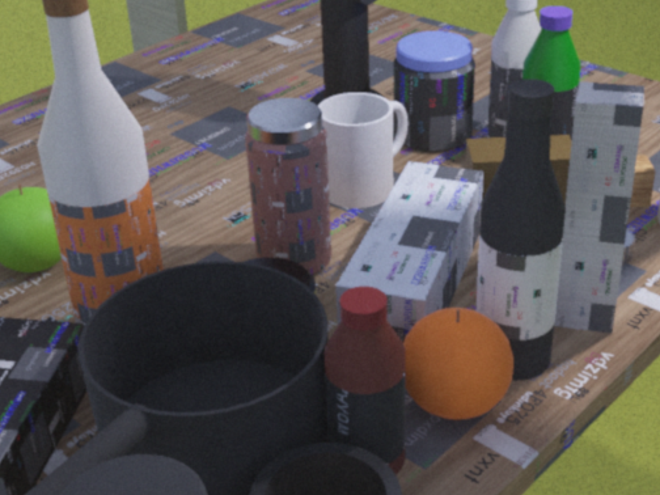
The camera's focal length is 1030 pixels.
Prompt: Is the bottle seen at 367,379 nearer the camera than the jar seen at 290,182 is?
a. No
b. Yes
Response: b

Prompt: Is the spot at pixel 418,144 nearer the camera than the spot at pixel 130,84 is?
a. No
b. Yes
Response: b

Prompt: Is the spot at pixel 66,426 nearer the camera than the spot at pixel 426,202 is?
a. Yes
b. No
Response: a

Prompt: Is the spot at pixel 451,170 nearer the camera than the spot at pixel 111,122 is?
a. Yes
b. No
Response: b

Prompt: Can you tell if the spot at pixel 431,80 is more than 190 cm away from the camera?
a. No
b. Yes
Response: a

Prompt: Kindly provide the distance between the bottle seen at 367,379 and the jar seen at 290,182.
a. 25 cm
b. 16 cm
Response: a

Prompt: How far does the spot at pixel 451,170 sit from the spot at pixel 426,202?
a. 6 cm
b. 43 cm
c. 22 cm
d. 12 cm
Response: a

